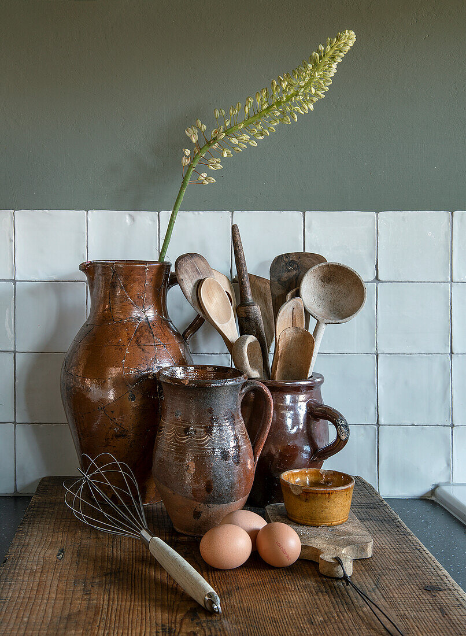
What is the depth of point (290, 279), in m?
0.922
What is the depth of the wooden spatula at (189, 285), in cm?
86.1
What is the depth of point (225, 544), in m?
0.613
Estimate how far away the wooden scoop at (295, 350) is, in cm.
82.3
